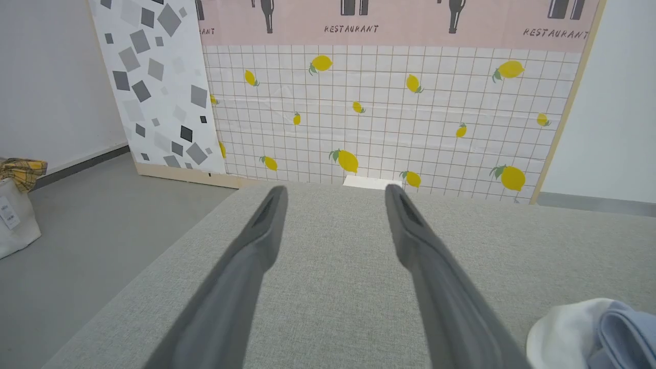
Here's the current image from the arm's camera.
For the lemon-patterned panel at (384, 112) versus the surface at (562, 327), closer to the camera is the surface at (562, 327).
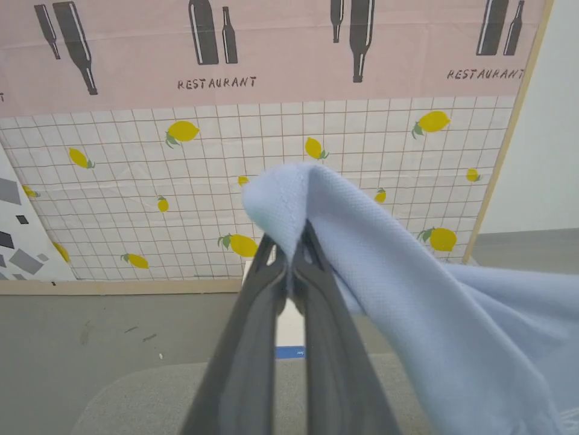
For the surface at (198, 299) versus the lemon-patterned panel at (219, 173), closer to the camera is the lemon-patterned panel at (219, 173).
